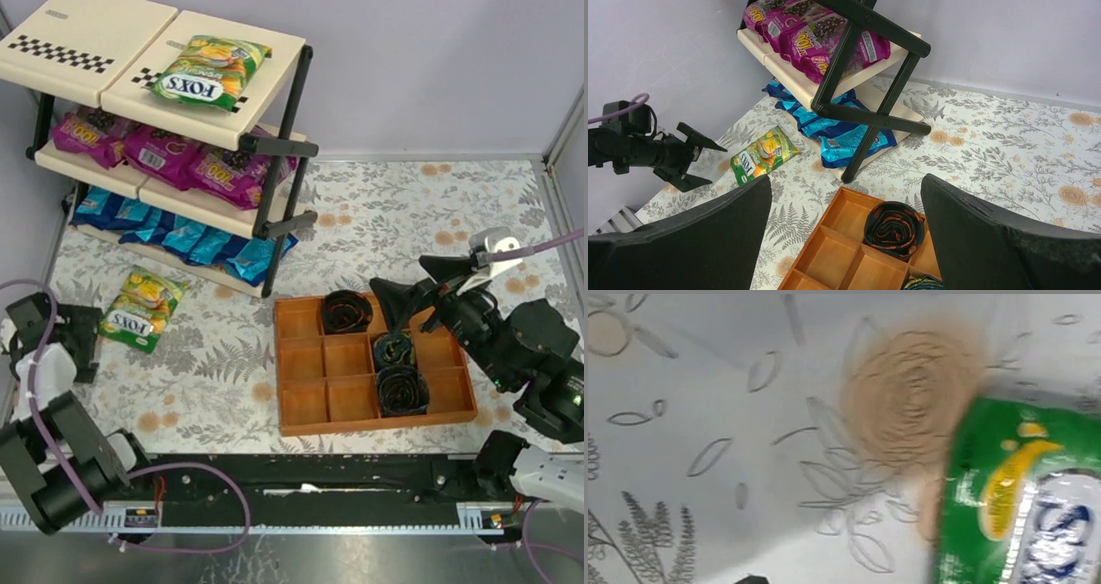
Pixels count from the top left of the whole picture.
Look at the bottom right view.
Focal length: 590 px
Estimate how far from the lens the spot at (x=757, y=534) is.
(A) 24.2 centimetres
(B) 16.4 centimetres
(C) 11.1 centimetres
B
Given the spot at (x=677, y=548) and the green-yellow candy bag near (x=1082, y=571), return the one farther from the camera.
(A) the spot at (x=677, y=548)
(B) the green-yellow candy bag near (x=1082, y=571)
B
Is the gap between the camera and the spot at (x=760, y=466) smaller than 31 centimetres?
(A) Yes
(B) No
A
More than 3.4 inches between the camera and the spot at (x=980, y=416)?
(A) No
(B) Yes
B
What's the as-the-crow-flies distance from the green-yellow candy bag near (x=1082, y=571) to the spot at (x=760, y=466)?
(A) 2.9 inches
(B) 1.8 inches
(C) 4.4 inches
C
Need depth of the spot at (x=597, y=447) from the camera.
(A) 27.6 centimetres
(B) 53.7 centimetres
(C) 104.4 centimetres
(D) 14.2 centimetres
D
